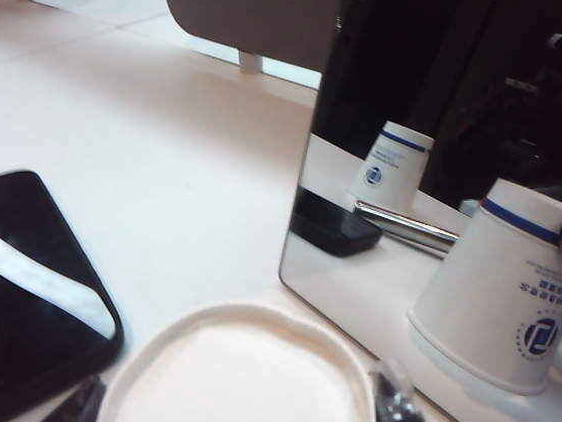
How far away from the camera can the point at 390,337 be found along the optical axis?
0.647 ft

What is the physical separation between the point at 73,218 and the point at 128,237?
39 mm

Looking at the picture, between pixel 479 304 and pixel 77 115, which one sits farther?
pixel 77 115

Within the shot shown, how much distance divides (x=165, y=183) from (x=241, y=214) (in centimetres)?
5.9

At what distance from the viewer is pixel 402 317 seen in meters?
0.194

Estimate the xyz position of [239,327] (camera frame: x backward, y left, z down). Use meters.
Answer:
(-0.108, 0.010, 0.027)

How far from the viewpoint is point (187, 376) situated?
9.8cm

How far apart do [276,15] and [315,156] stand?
23.8 centimetres

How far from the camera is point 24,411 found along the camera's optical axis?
0.178 meters

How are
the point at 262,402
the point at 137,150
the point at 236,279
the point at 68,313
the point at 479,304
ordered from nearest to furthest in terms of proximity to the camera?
the point at 262,402 < the point at 479,304 < the point at 68,313 < the point at 236,279 < the point at 137,150

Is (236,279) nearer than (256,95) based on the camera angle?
Yes

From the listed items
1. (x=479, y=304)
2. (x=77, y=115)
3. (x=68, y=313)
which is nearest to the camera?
(x=479, y=304)

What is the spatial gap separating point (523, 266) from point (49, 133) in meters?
0.323

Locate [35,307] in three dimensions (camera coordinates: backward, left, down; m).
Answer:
(-0.203, 0.107, 0.042)

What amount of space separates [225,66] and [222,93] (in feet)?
0.212

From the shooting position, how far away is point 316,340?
0.348 feet

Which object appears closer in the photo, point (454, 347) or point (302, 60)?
point (454, 347)

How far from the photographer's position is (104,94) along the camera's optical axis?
0.400 m

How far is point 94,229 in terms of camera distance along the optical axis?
0.261 m

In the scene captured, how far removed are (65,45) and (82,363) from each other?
41.5 cm

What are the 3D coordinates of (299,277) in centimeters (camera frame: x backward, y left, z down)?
(-22.5, -0.9, 3.2)

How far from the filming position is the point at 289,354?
104 mm

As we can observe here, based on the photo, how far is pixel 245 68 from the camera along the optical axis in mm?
444
